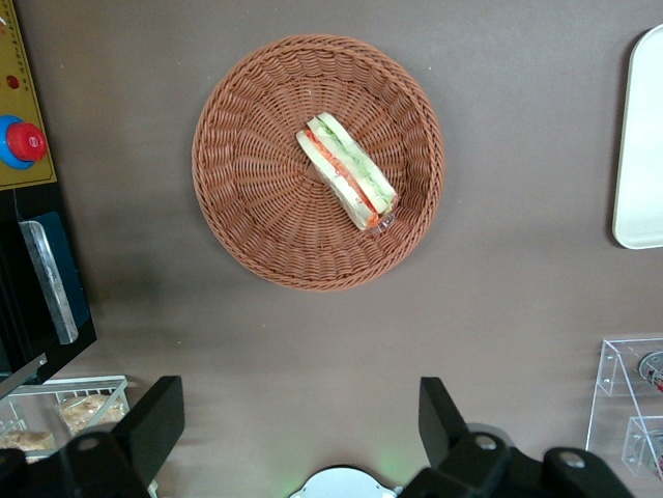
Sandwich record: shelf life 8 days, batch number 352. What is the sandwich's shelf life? 8 days
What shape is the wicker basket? The wicker basket is round and shallow.
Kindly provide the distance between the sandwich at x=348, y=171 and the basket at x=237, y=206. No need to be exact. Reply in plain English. Just about 7 inches.
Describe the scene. A grey surface is seen from above, with a wrapped sandwich in a brown wicker basket near the top centre. A yellow and black appliance and a white rack with bagged items are on the left, while a white tray and a clear stand holding cans are on the right. Black gripper parts show along the bottom edge.
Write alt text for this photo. A wrapped sandwich rests in a woven basket on a grey surface, seen from above.
